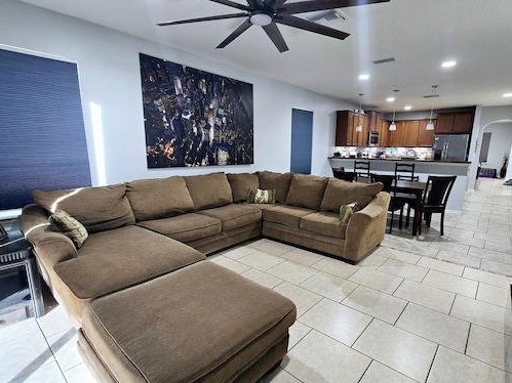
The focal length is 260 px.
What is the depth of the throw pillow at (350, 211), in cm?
315.0
